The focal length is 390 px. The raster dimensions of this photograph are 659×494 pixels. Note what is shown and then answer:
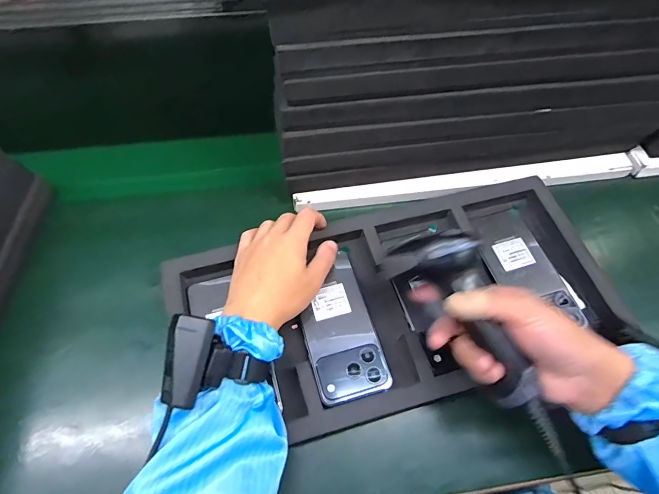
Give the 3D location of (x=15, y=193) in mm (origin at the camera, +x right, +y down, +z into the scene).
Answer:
(-361, -61, 433)

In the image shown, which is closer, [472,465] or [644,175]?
[472,465]

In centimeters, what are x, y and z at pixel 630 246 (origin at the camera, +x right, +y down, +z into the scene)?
(40.5, 0.0, 52.9)

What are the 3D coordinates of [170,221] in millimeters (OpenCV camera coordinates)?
(-201, -33, 480)

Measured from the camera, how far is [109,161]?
1.804 ft

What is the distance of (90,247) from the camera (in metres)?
0.446

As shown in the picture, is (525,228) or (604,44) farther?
(525,228)

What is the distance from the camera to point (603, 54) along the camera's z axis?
412 millimetres

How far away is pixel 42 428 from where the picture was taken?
38.4 cm

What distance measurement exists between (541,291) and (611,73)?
0.834 ft

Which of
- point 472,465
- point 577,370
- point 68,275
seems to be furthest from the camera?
point 68,275

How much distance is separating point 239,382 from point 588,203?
52.8 centimetres

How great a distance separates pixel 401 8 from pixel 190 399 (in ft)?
1.200

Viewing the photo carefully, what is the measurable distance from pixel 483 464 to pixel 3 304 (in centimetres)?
51.1

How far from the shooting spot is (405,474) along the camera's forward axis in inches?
14.78

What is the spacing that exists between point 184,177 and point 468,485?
486 millimetres

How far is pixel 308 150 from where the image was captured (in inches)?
17.84

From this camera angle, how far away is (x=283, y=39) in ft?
1.107

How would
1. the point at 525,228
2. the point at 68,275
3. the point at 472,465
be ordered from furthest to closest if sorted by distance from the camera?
the point at 525,228 > the point at 68,275 > the point at 472,465

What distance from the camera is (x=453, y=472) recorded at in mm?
370

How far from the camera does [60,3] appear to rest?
72.9cm

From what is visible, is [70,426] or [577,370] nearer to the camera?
[577,370]

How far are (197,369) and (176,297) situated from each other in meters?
0.138
